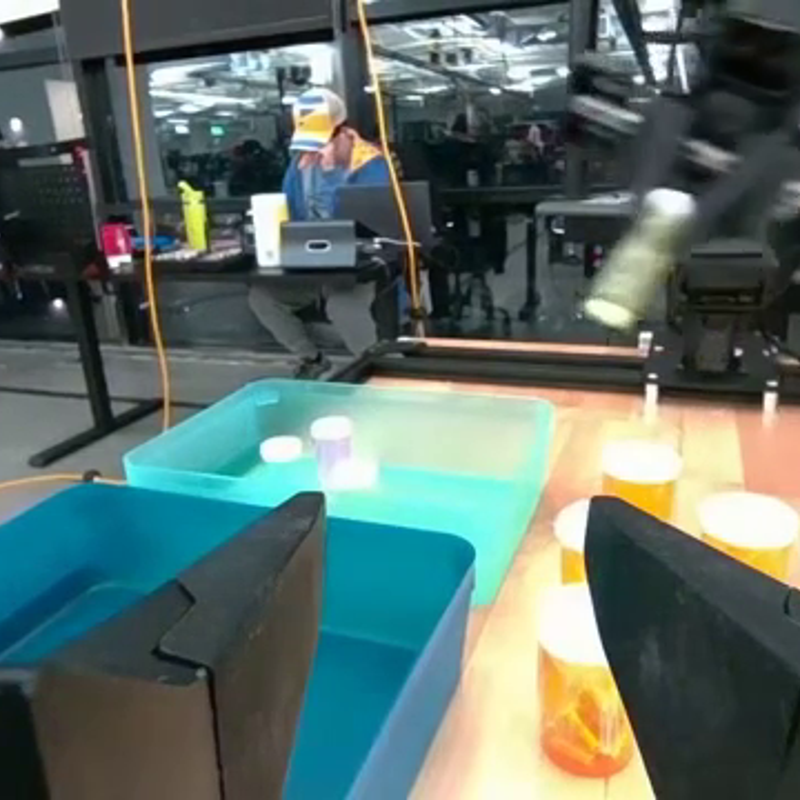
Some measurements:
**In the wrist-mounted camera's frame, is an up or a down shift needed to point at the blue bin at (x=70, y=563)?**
Down.

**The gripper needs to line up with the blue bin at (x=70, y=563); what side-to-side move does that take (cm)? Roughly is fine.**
21 centimetres left.

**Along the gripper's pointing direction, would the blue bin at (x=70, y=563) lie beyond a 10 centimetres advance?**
Yes.

